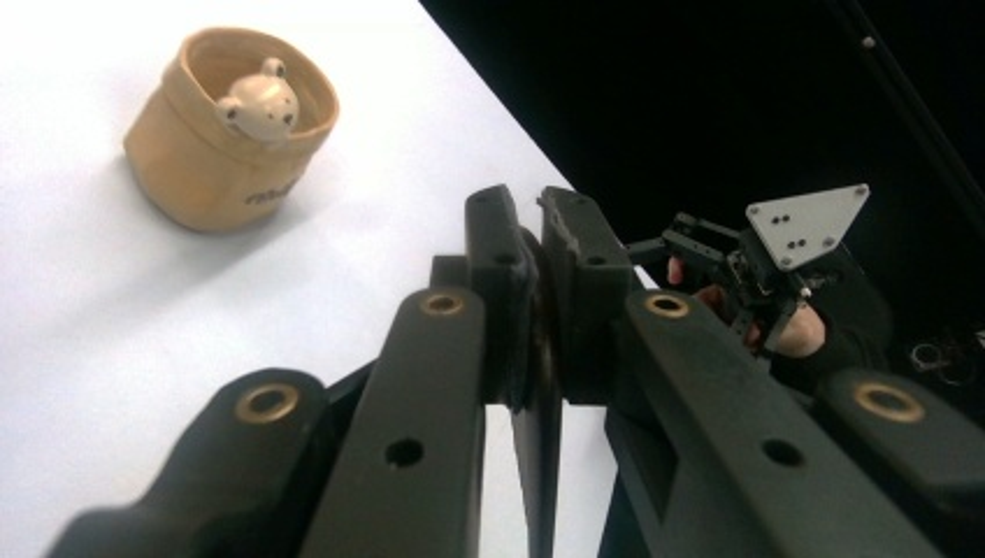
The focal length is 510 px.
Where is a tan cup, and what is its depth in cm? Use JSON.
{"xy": [217, 177], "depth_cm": 23.6}
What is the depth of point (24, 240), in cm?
21.2
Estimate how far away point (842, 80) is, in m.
1.027
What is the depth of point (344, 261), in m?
0.322
